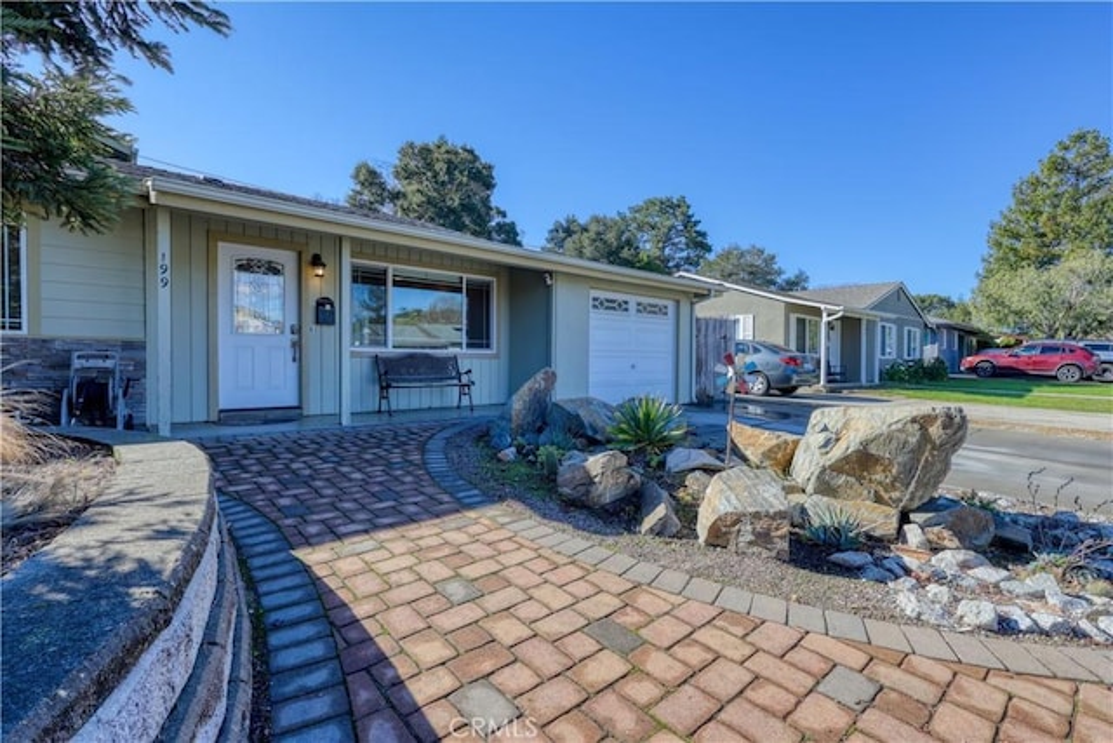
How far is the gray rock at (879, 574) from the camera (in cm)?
310.4
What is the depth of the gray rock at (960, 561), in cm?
322.1
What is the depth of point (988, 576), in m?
3.08
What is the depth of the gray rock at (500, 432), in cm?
550.8
